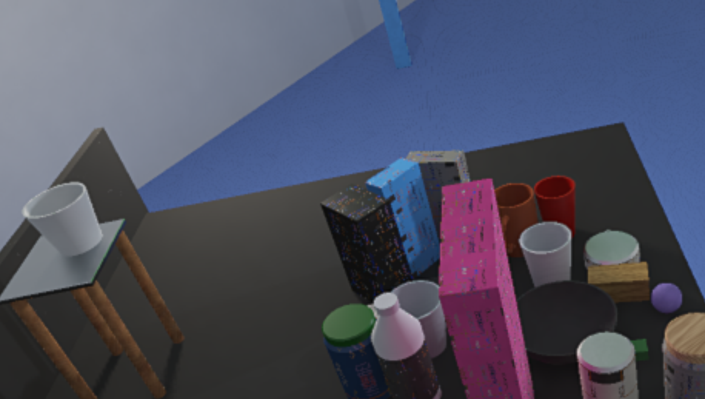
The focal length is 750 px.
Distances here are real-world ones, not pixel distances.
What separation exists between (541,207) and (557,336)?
0.24 meters

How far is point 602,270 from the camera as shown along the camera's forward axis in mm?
1072

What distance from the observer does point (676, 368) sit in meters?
0.80

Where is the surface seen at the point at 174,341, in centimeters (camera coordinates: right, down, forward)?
(-29.2, 23.6, 128.0)

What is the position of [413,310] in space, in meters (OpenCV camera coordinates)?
(0.090, 0.165, 1.111)

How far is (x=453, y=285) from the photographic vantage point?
2.208 ft

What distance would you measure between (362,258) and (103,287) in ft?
1.93

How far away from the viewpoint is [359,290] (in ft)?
4.07

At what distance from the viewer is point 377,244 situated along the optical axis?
1.14m

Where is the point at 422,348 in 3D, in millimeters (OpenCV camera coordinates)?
(89, 192, 953)

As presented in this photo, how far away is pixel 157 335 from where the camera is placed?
4.328 ft

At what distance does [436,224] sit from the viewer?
1271 mm

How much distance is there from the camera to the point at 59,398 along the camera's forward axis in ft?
4.10

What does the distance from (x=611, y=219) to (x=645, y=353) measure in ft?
1.11

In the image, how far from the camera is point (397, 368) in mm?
950
